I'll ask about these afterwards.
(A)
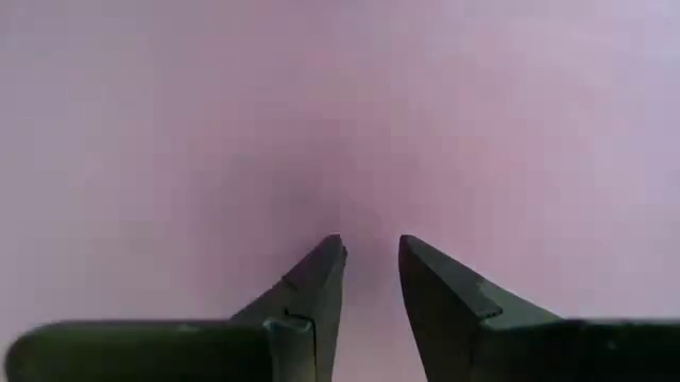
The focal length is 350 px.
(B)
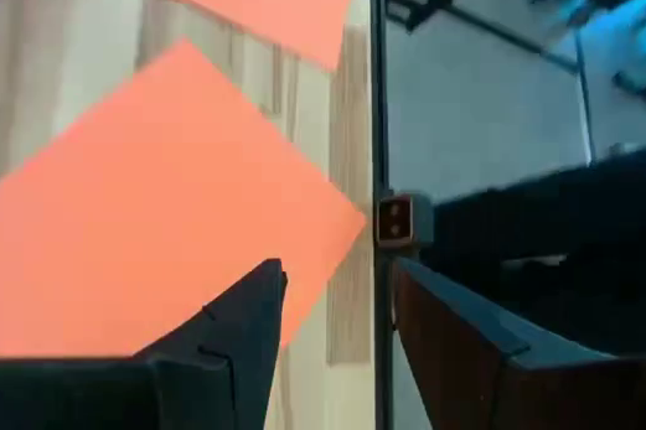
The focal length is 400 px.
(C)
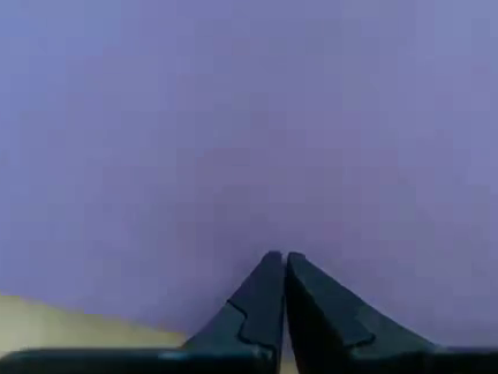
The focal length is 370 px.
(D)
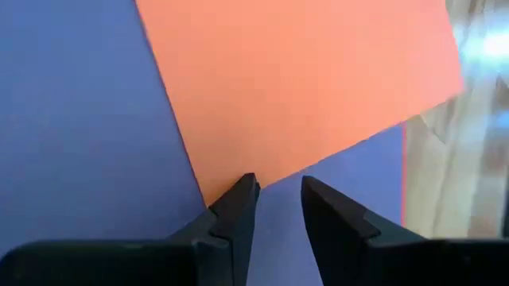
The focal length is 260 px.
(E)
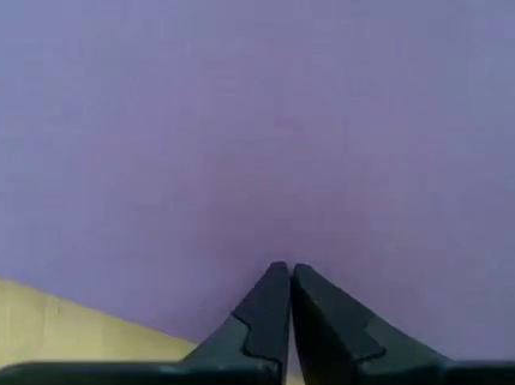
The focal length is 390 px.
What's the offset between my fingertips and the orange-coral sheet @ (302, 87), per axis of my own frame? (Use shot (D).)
Right 1 cm / up 4 cm / forward 2 cm
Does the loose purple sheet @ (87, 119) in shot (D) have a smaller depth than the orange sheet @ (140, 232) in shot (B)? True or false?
True
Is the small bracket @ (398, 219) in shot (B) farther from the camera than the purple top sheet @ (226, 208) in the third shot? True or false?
True
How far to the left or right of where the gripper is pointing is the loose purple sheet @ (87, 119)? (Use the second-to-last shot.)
Left 7 cm
